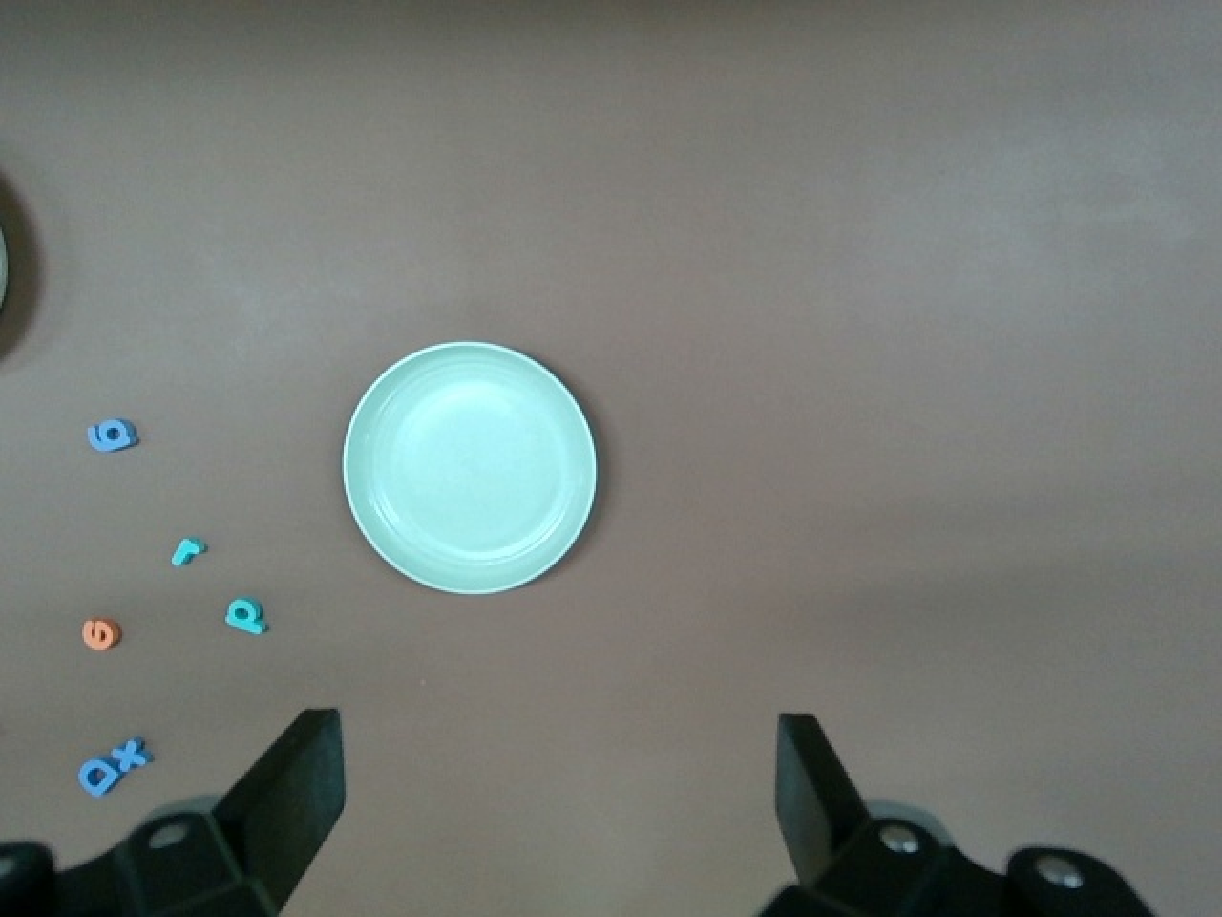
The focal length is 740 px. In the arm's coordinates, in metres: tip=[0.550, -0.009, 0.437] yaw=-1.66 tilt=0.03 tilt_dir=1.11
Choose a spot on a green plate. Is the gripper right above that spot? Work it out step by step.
Green plate: pixel (472, 469)
Where the gripper would land: (613, 478)
Offset right in the picture ≈ -0.113 m
Offset up in the picture ≈ 0.010 m
Picture right, in the arm's axes = (cos(yaw), sin(yaw)) = (cos(-1.66), sin(-1.66)) = (-0.089, -0.996)
Picture up, in the arm's axes = (-sin(yaw), cos(yaw)) = (0.996, -0.089)
Move = offset right · picture right + offset up · picture up = -0.113 · (-0.089, -0.996) + 0.010 · (0.996, -0.089) = (0.020, 0.112) m
New position = tip + move = (0.550, -0.009) + (0.020, 0.112) = (0.570, 0.103) m
Length of the move = √(0.020² + 0.112²) = 0.114 m
Lined up (within 0.02 m)? 0.114 ≥ 0.02, so no
